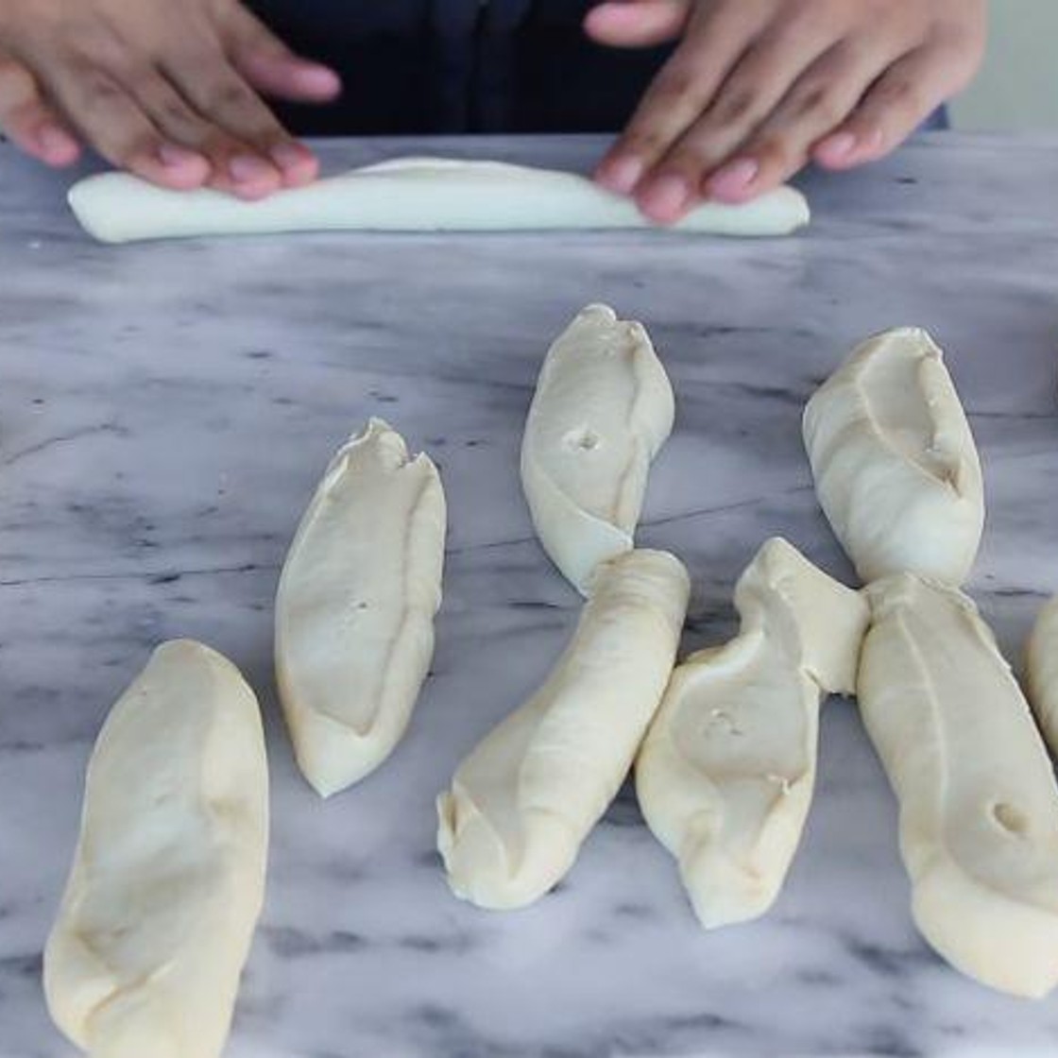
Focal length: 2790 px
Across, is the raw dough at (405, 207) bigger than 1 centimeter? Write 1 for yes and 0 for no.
1
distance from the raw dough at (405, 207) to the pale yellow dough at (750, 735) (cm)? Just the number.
25.8
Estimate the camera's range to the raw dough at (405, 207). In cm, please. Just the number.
87.6
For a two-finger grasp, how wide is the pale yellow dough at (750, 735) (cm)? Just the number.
4.0
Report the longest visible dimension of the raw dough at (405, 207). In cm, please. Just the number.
23.1
